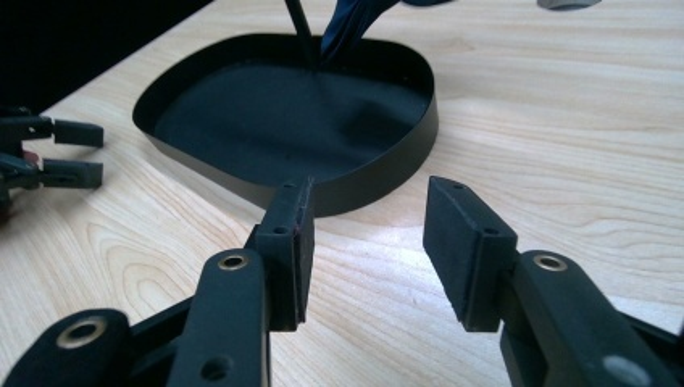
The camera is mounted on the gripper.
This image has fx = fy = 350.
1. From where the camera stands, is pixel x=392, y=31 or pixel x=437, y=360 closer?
pixel x=437, y=360
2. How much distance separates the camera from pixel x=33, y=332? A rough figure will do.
8 inches
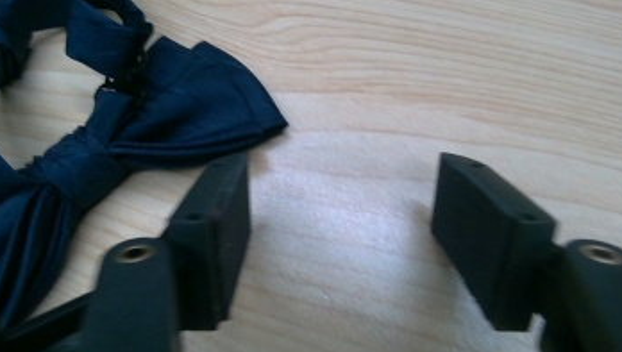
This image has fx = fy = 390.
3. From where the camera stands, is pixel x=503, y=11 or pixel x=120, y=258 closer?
pixel x=120, y=258
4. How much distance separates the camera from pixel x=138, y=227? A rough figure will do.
4 inches
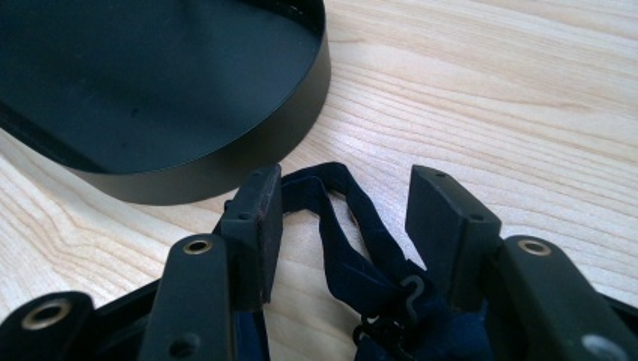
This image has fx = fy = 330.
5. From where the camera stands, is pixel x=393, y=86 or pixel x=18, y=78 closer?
pixel x=393, y=86
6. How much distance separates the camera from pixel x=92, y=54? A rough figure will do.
8 inches
